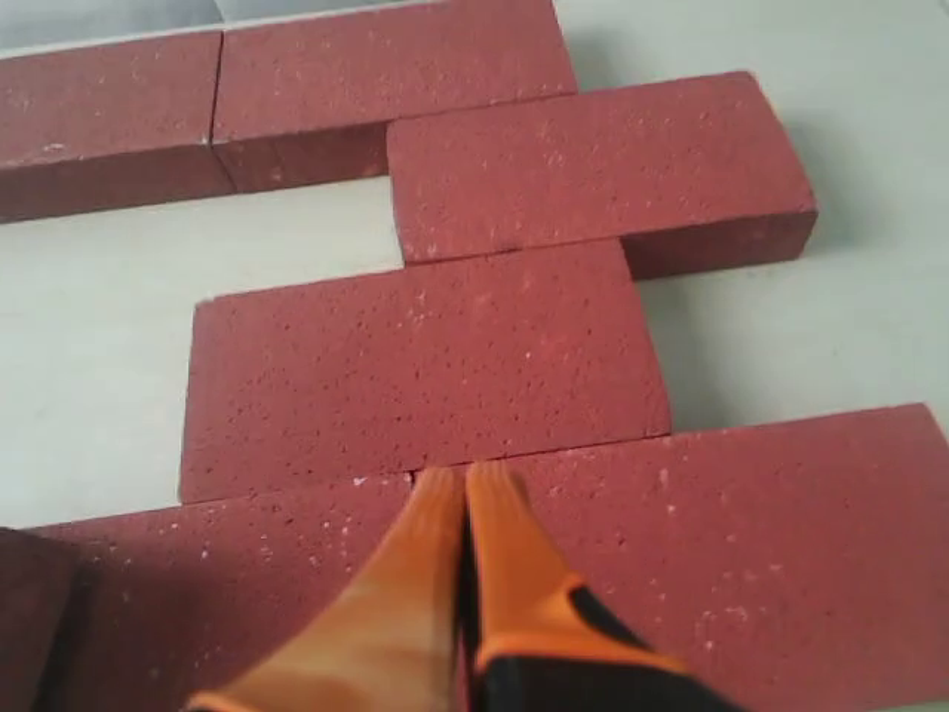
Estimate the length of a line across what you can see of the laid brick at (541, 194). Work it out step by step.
Real size ≈ 23.1 cm
Edges: (396, 214), (798, 161)
Size in the image = √((798 − 396)² + (214 − 161)²) = 405 px
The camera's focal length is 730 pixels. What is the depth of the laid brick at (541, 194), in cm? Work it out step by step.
Depth = focal length × real size ÷ size in the image = 730 × 23.1 ÷ 405 = 41.6 cm
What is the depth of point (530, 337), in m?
0.372
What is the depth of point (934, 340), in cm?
40.5
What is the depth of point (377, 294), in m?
0.396
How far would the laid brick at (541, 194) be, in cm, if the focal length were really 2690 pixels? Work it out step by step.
Depth = focal length × real size ÷ size in the image = 2690 × 23.1 ÷ 405 = 153.4 cm
